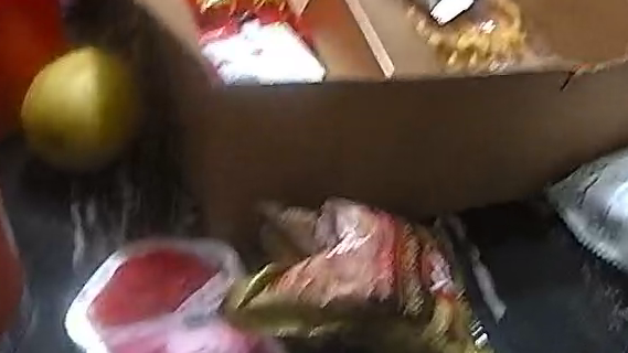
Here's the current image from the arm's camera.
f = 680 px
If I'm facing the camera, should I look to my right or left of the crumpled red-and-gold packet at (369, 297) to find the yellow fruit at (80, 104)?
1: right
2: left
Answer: 1
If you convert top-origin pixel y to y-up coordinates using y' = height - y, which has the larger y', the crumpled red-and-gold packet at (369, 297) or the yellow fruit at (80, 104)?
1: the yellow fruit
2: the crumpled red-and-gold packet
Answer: 1
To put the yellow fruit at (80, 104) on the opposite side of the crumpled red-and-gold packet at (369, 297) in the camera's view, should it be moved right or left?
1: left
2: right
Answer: 2
